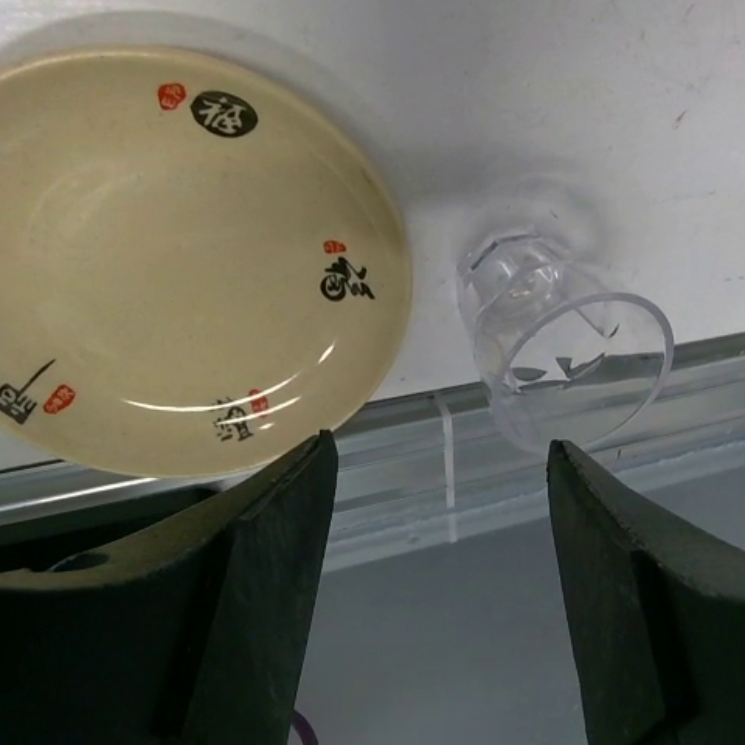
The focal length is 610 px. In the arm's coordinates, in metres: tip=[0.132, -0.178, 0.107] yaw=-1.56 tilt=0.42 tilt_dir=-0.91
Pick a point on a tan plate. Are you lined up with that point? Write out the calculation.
Tan plate: at (193, 278)
Where the gripper would land: (364, 281)
Gap right in the image ≈ -0.058 m
Gap up in the image ≈ 0.008 m
Image right, in the arm's axes = (cos(yaw), sin(yaw)) = (cos(-1.56), sin(-1.56)) = (0.011, -1.000)
Image up, in the arm's axes = (-sin(yaw), cos(yaw)) = (1.000, 0.011)
Move = gap right * image right + gap up * image up = -0.058 * (0.011, -1.000) + 0.008 * (1.000, 0.011) = (0.007, 0.058) m
Target = tip + move = (0.132, -0.178) + (0.007, 0.058) = (0.139, -0.120) m
Distance to move = sqrt(0.007^2 + 0.058^2) = 0.058 m
Lined up (within 0.02 m)? 0.058 >= 0.02, so no
